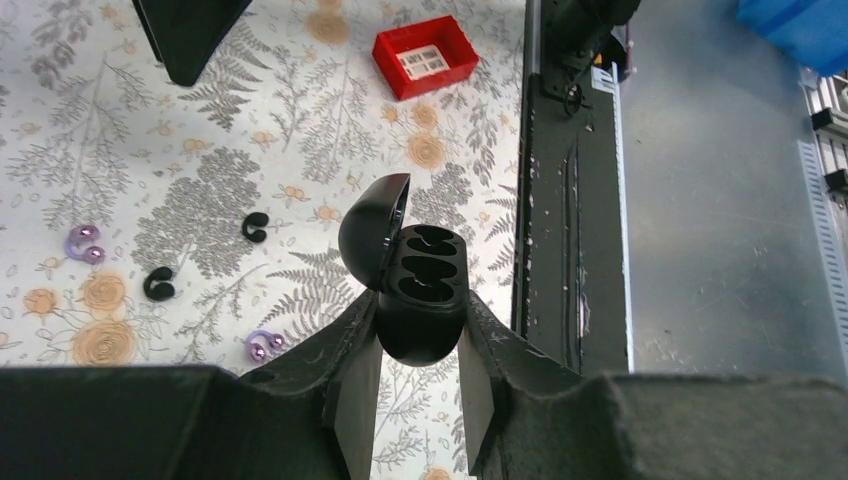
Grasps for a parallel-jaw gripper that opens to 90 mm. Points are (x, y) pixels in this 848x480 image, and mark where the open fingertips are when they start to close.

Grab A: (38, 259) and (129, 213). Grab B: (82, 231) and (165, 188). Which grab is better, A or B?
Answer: A

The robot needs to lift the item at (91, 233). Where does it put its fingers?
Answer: [[83, 218], [86, 255]]

